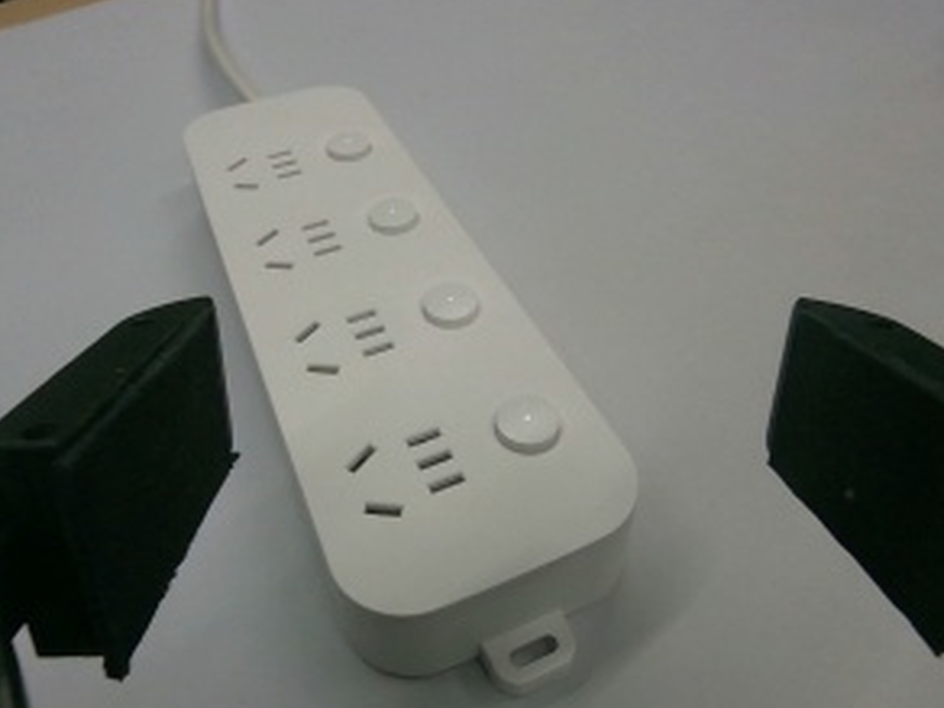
The power strip is at a depth of 7 inches.
